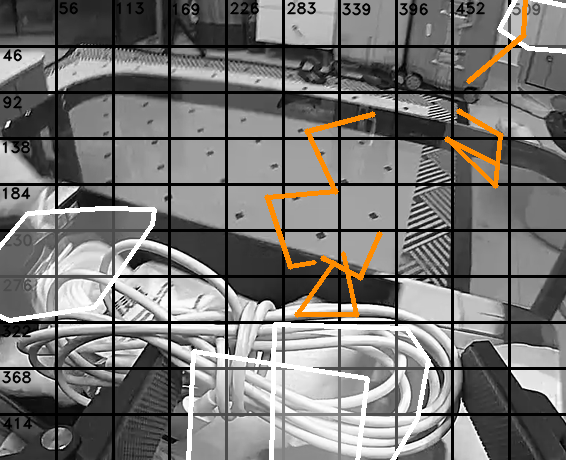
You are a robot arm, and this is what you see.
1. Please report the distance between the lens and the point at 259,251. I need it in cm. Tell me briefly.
Looks like 20.3 cm.
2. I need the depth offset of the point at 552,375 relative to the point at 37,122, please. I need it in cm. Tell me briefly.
Estimated -28.0 cm.
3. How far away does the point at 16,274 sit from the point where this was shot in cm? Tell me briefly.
Looks like 19.0 cm.
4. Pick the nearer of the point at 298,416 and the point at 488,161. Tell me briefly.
The point at 298,416 sits closer.
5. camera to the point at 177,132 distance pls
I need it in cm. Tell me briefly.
Depth: 53.9 cm.
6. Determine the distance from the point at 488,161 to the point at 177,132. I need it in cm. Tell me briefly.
Roughly 37.6 cm in a straight line.
